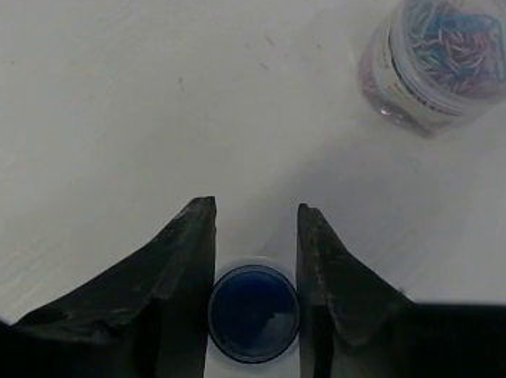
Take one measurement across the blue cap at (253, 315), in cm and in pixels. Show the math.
Actual span ≈ 2.3 cm
Endpoints: (253, 264), (253, 362)
Span in the image = 362 − 264 = 98 px
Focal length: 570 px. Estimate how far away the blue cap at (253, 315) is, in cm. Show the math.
Distance = focal length × actual span ÷ span in the image = 570 × 2.3 ÷ 98 = 13.4 cm
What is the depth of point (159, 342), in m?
0.080
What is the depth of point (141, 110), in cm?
24.4
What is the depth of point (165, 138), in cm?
24.3
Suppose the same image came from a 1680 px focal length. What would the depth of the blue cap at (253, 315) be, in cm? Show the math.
Distance = focal length × actual span ÷ span in the image = 1680 × 2.3 ÷ 98 = 39.4 cm
